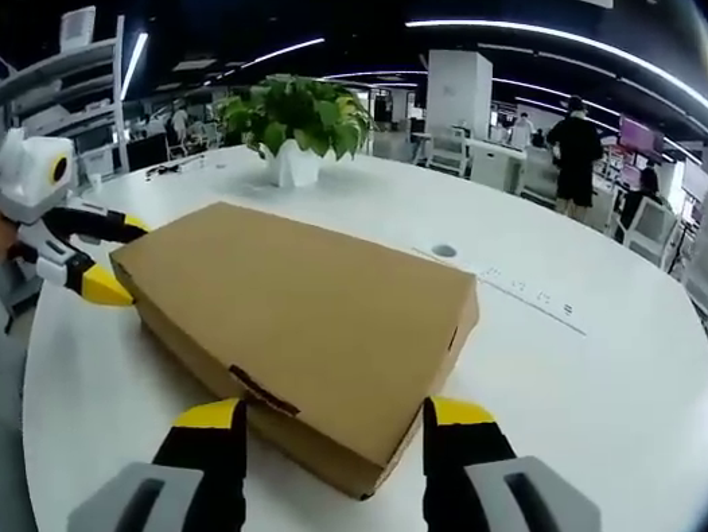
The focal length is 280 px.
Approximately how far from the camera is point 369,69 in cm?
526.2

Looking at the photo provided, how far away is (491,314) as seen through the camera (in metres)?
0.299

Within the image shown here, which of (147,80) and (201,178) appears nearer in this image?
(201,178)

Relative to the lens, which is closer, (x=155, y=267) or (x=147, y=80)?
(x=155, y=267)

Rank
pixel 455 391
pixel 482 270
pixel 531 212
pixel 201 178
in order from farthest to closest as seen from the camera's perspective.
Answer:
pixel 201 178
pixel 531 212
pixel 482 270
pixel 455 391

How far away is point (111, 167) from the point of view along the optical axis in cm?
150.5

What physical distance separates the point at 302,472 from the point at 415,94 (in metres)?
6.415

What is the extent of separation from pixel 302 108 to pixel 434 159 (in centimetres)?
286.8

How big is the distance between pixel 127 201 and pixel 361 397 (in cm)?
96.1

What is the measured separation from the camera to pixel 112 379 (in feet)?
0.589

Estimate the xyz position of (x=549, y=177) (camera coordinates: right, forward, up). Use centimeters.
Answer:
(203.6, 231.9, 92.9)

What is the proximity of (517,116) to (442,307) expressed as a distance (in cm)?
671.8

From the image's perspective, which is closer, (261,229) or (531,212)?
(261,229)

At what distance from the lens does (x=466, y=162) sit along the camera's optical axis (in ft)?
9.191

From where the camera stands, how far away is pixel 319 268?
0.184m

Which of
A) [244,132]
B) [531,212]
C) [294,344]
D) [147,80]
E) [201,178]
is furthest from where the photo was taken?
[147,80]

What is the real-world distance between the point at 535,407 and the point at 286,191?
0.656 meters

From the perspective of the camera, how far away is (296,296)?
160 mm

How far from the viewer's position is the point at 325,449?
98 mm

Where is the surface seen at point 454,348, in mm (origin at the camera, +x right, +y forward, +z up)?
(55, 143, -44)

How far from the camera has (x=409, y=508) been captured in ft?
0.419

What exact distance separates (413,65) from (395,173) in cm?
575.9

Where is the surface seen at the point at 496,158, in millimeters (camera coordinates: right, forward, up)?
(1480, 2525, 1116)
